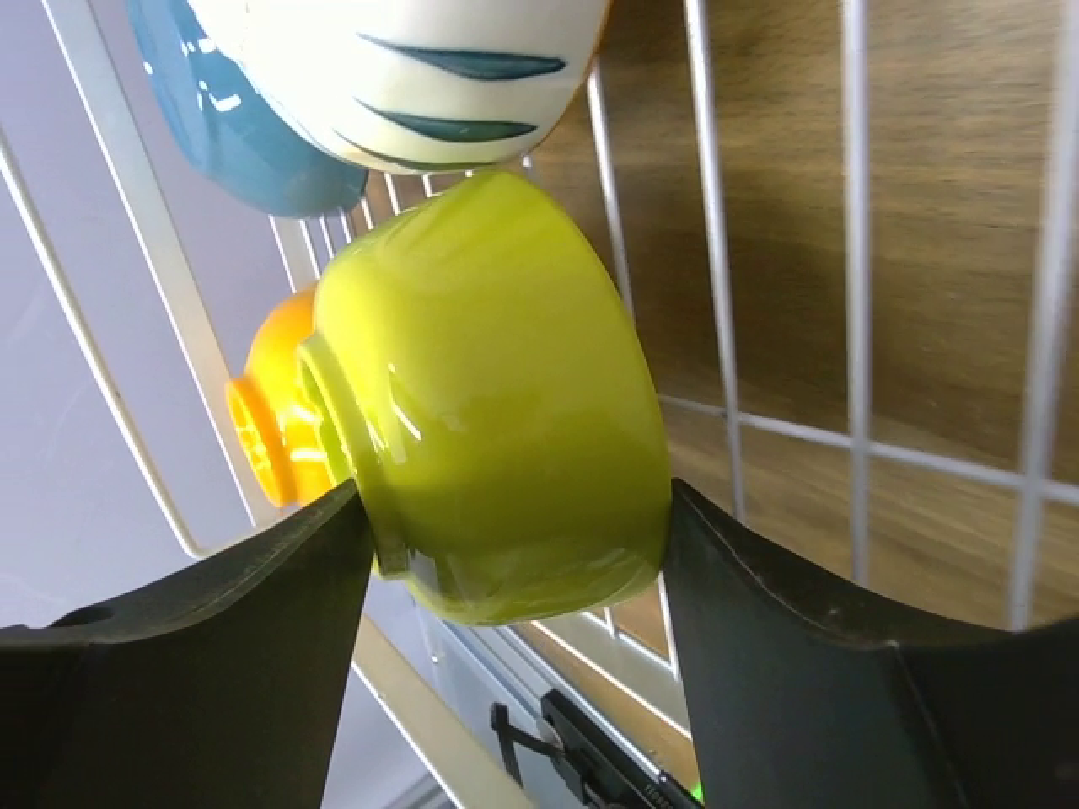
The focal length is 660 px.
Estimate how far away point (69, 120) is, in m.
0.32
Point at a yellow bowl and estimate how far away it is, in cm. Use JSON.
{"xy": [474, 369], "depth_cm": 12.1}
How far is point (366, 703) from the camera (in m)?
0.57
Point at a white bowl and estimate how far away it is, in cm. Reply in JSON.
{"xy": [395, 85], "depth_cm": 11.4}
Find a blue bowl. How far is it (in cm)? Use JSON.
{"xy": [233, 139], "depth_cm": 19.9}
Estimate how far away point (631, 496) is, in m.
0.13
